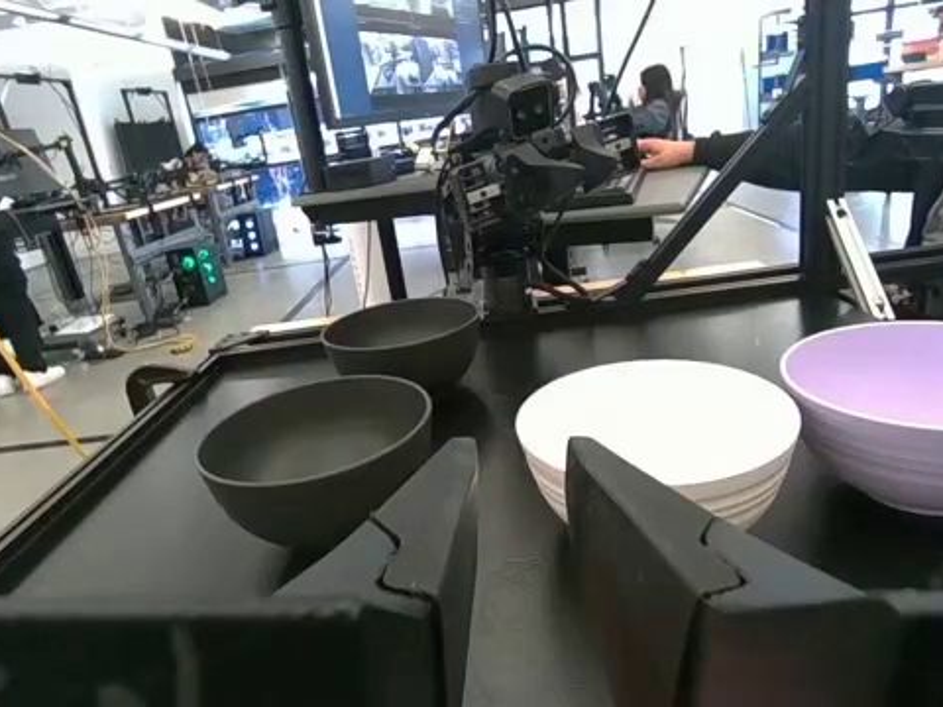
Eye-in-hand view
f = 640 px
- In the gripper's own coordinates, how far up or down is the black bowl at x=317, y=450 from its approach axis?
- Down by 16.8 centimeters.
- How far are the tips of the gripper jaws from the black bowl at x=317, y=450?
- 38.2 centimeters.
